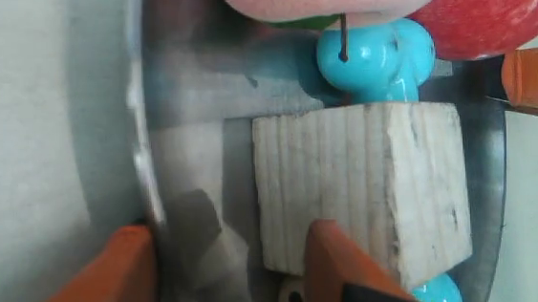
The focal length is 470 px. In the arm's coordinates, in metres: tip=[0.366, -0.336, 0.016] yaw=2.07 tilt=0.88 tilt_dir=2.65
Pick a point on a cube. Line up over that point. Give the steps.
Cube: pixel (366, 186)
Spot straight below the gripper: (202, 247)
Offset right in the picture ≈ 0.026 m
Offset up in the picture ≈ 0.017 m
Picture right, in the arm's axes = (cos(yaw), sin(yaw)) = (cos(2.07), sin(2.07)) = (-0.479, 0.878)
Picture up, in the arm's axes = (-sin(yaw), cos(yaw)) = (-0.878, -0.479)
Move = offset right × picture right + offset up × picture up = 0.026 × (-0.479, 0.878) + 0.017 × (-0.878, -0.479) = (-0.027, 0.015) m
Target = tip + move = (0.366, -0.336) + (-0.027, 0.015) = (0.339, -0.321) m
Distance to move = √((-0.027)² + 0.015²) = 0.031 m
Lined up already (within 0.02 m)? 0.031 ≥ 0.02, so no
